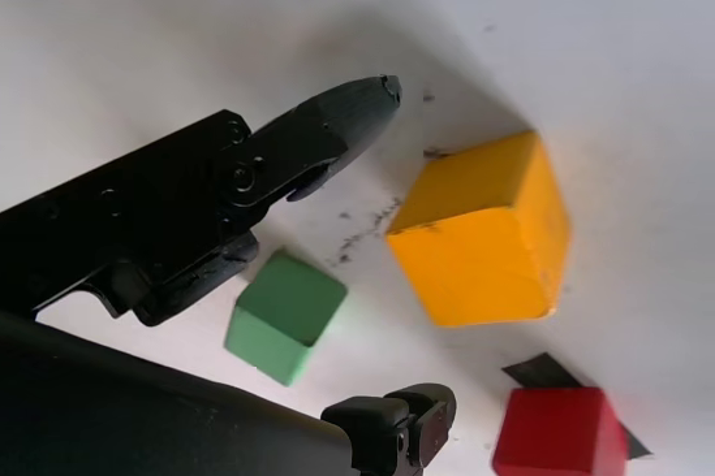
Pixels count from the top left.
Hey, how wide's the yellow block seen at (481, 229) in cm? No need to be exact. 7 cm
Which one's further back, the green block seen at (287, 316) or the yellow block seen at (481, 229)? the green block
